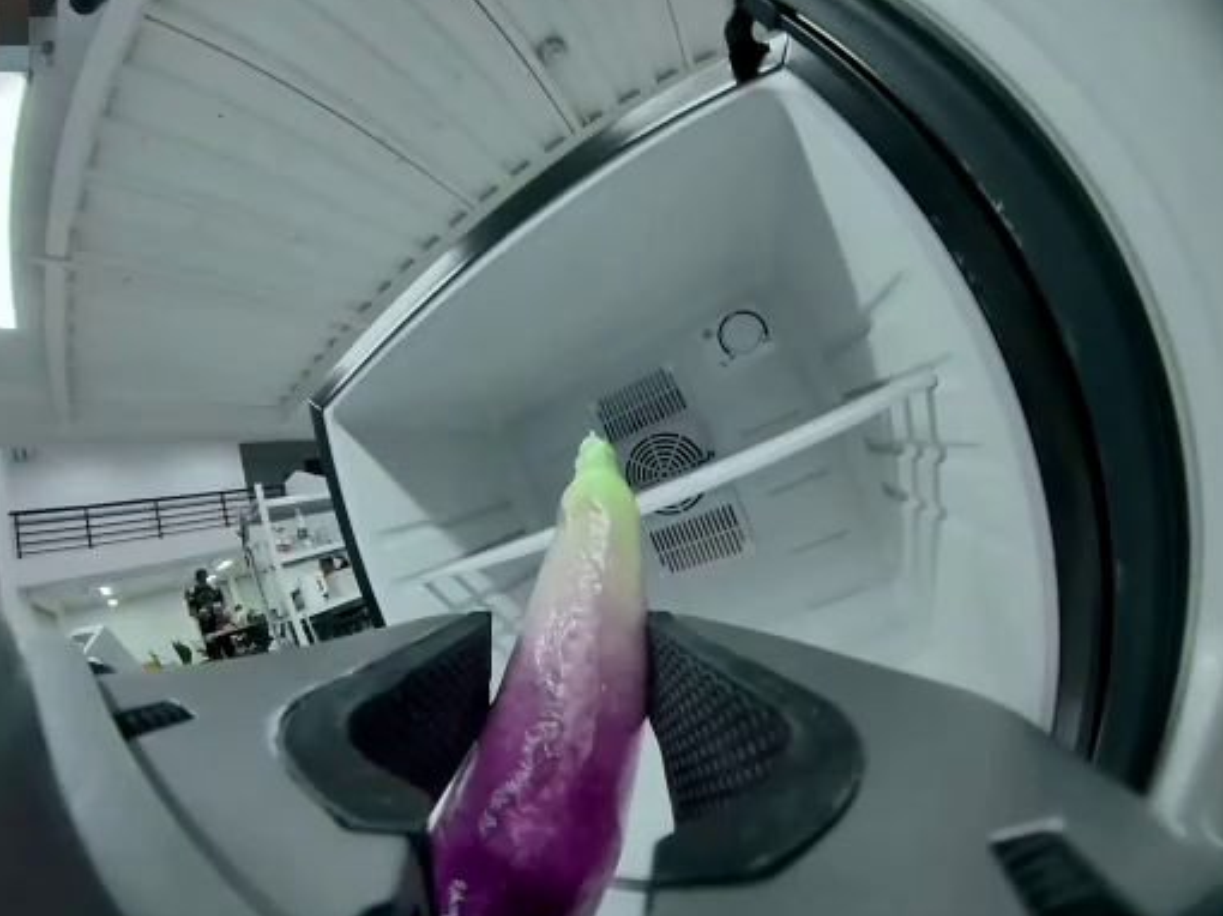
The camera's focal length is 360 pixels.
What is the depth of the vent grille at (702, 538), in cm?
35.2
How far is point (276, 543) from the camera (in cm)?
224.6
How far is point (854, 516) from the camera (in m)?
0.269
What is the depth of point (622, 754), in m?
0.077
